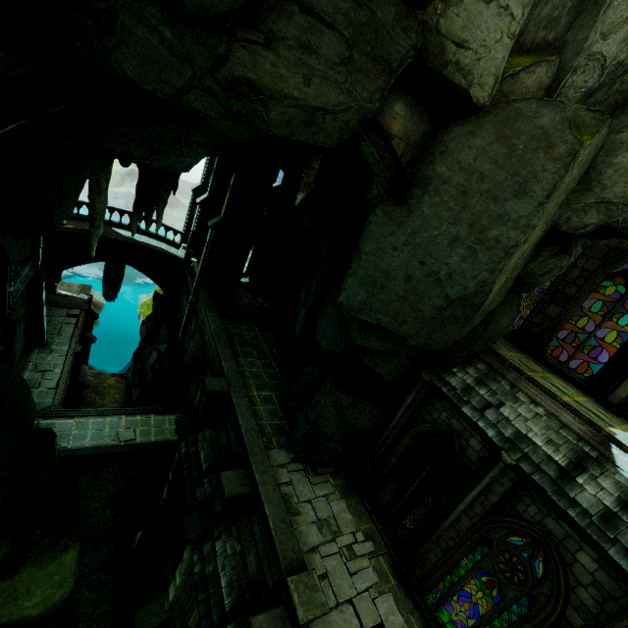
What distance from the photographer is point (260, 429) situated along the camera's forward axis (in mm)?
13344

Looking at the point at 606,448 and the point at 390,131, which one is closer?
the point at 390,131

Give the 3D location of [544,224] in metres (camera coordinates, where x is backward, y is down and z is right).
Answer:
(-7.20, -2.06, 5.28)

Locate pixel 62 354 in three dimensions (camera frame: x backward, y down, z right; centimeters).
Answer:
(-2136, 277, -1712)

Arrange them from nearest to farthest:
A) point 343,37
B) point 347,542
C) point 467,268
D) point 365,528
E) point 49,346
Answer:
point 343,37 → point 467,268 → point 347,542 → point 365,528 → point 49,346

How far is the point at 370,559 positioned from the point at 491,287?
31.4 ft

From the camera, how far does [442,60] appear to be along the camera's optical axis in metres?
5.99

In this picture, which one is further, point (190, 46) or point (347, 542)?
point (347, 542)

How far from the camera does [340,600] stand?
355 inches

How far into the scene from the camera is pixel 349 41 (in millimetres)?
5328

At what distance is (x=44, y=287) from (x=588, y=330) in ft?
123

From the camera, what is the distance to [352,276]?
9.39 meters

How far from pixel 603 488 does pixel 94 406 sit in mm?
30124

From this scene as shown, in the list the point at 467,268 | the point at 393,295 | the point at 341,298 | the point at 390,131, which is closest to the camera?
the point at 390,131

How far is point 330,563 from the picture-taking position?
9.77m

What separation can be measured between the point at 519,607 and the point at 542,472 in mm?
6765

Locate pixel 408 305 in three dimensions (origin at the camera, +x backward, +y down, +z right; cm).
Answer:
(-882, -23, 266)

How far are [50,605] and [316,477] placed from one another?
1109 cm

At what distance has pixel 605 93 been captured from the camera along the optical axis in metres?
6.70

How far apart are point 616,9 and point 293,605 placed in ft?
47.6

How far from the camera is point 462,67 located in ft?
19.9

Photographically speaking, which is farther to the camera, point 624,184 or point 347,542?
point 347,542

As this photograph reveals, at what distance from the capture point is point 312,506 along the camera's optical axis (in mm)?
11250
